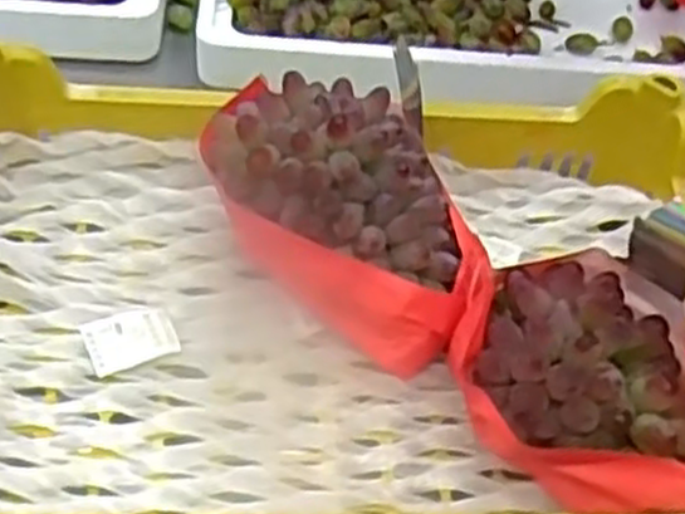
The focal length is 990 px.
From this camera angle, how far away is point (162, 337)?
1.879ft

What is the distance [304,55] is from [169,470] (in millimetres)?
357

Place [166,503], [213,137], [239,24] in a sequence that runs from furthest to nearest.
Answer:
1. [239,24]
2. [213,137]
3. [166,503]

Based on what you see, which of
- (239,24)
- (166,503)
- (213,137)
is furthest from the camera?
(239,24)

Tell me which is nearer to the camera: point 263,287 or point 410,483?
point 410,483

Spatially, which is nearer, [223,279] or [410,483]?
[410,483]

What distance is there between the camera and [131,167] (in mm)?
648

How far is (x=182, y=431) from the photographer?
543 mm

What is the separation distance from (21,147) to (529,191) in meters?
0.33

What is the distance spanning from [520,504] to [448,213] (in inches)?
6.49

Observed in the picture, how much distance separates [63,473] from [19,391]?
0.06m

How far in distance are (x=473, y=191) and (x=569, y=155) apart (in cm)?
7.0

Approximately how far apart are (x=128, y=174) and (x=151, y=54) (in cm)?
18.0

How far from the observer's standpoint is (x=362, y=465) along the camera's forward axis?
0.54 m

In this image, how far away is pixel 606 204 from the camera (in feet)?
2.12

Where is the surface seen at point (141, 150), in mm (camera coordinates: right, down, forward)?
(-130, -69, 644)

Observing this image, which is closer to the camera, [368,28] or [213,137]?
[213,137]

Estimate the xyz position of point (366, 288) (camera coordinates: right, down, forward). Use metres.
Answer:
(0.013, 0.017, 0.546)

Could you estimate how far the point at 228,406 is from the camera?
558 millimetres

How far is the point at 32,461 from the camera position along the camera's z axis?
51.5 centimetres

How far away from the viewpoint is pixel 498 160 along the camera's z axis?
674 mm

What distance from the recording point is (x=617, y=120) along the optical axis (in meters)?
0.63

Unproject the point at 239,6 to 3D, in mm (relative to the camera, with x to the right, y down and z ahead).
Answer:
(-81, -198, 783)
